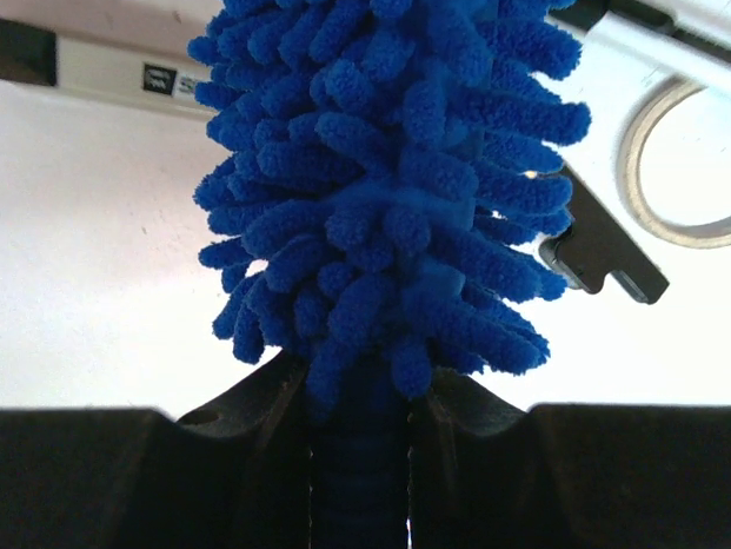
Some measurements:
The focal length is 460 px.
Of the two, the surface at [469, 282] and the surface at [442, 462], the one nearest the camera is the surface at [442, 462].
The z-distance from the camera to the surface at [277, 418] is 2.9in.
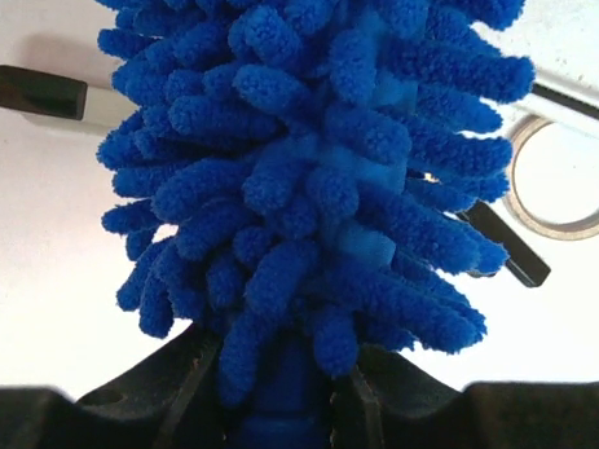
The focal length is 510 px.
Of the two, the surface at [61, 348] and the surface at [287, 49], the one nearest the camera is the surface at [287, 49].
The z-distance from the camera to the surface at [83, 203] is 14.9in.
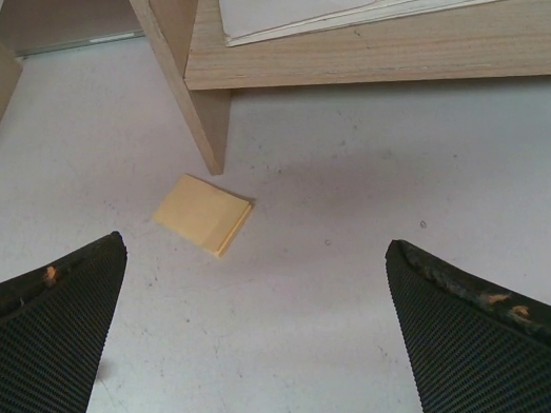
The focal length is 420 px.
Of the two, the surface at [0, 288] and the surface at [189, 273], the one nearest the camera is the surface at [0, 288].
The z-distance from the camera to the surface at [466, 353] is 3.8in.
